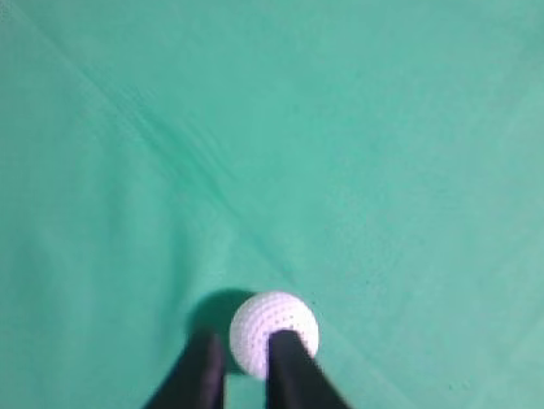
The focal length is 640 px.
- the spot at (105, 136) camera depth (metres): 0.335
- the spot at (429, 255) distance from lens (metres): 0.320
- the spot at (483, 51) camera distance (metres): 0.338
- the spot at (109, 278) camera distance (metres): 0.321
